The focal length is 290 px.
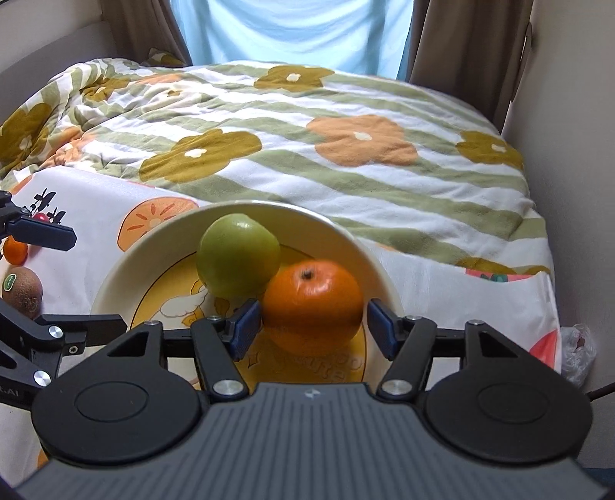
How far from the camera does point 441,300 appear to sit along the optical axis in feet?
0.65

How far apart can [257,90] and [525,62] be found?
3.489ft

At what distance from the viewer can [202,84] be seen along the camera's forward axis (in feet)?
3.02

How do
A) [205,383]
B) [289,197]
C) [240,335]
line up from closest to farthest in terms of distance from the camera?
[205,383] < [240,335] < [289,197]

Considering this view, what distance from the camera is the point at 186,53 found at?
4.192 feet

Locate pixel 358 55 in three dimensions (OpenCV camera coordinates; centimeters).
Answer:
(23.2, -88.1, 117.4)

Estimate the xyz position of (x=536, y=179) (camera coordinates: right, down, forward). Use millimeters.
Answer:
(768, -200, 736)

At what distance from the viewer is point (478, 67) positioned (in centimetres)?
90.7

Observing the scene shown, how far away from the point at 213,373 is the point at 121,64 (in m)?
1.65

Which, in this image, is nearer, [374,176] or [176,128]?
[374,176]

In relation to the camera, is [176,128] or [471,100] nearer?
[176,128]

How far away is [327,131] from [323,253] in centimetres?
56.0

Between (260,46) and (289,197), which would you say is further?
(260,46)

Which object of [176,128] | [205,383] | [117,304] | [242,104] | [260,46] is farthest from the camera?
[260,46]

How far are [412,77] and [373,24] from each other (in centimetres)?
32.9

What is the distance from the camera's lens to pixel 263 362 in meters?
0.16

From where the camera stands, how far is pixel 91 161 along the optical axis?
64.2cm

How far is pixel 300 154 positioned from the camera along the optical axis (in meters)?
0.61

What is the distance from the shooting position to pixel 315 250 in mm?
203

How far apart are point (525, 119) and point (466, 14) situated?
47.8cm

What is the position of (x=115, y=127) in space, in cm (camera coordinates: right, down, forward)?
(-67.5, -38.1, 76.5)

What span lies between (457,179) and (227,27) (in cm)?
136.8

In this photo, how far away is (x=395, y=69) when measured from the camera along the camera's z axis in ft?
3.89
